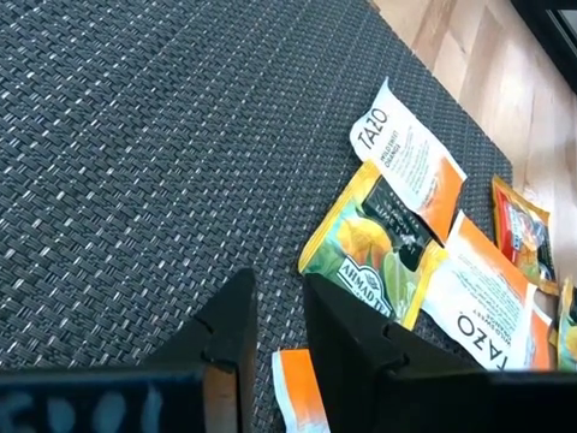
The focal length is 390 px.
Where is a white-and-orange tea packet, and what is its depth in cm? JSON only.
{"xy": [409, 156], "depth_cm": 20.9}
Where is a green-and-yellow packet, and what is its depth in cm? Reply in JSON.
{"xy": [373, 253], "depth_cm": 16.8}
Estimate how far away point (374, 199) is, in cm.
18.2
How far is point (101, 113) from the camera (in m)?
0.125
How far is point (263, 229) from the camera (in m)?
0.146
